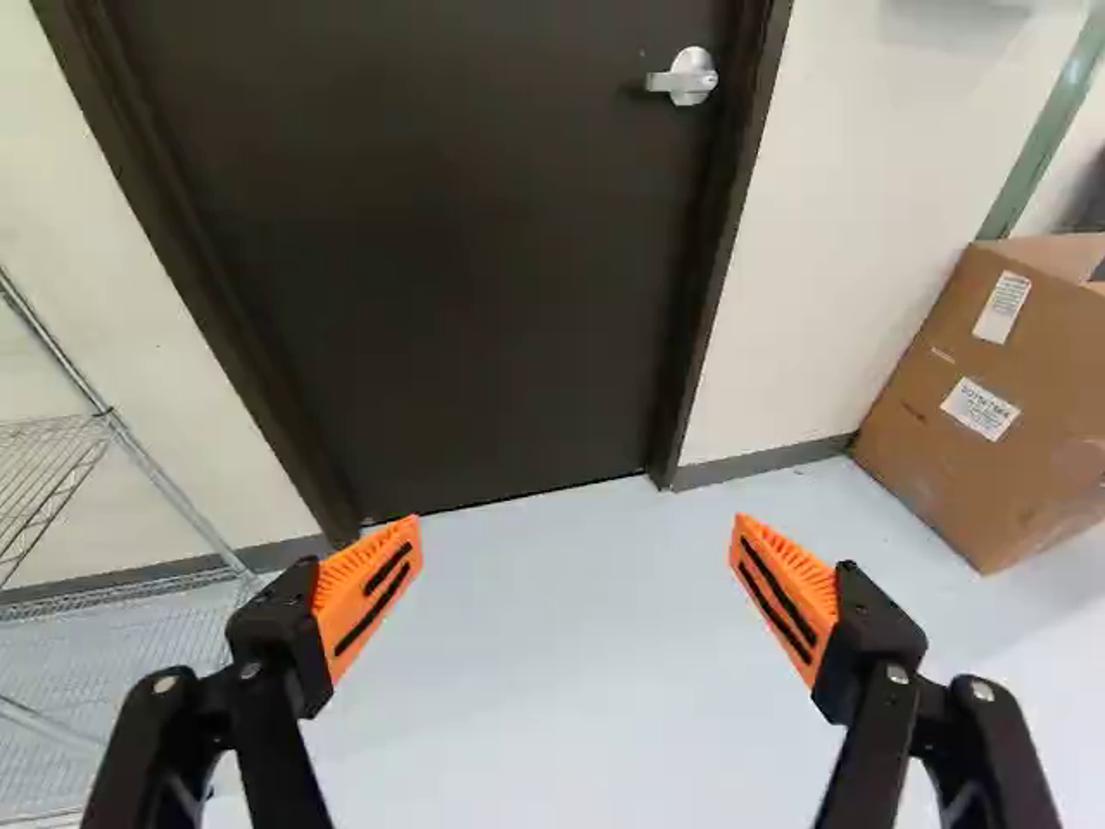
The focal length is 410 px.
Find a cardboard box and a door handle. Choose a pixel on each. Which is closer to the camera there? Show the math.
Cardboard box: pixel (985, 430), depth ≈ 95.7 cm
Door handle: pixel (693, 78), depth ≈ 64.8 cm
Comparison: 64.8 < 95.7
Closer to the camera: door handle
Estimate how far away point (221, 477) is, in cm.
87.6
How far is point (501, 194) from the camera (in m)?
0.746
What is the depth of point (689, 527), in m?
1.163
